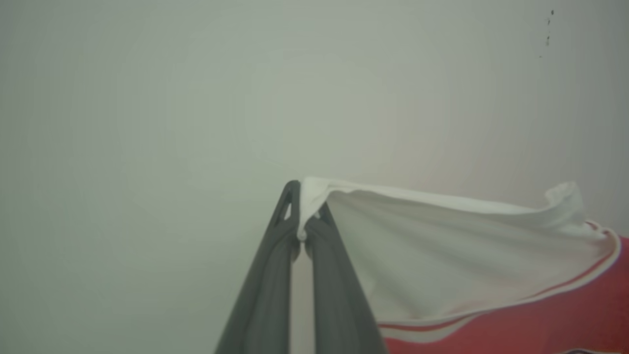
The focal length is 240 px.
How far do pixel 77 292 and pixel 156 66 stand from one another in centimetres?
27.4

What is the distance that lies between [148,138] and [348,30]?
0.23 m

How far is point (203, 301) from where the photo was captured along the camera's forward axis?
27.2cm

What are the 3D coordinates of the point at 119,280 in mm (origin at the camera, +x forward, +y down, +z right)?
(264, 128, -219)

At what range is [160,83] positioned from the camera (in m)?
0.23

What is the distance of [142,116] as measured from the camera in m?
0.24

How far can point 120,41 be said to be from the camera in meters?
0.23

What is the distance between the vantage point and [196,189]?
0.25 meters

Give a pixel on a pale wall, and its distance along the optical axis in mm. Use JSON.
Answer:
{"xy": [171, 98], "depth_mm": 235}

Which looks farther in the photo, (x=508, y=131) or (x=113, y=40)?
(x=508, y=131)

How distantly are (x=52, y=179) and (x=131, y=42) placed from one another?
0.17 m

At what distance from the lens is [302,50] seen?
0.778 feet

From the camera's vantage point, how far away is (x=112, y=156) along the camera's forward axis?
0.24 m

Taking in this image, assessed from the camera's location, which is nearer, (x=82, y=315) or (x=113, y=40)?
(x=113, y=40)

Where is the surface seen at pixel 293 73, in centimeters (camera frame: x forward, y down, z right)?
(23.9, -9.3, -2.0)

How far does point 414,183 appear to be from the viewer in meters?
0.26

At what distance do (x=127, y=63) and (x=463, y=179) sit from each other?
0.37 meters

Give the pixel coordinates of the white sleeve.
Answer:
(457, 246)

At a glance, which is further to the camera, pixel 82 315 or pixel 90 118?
pixel 82 315
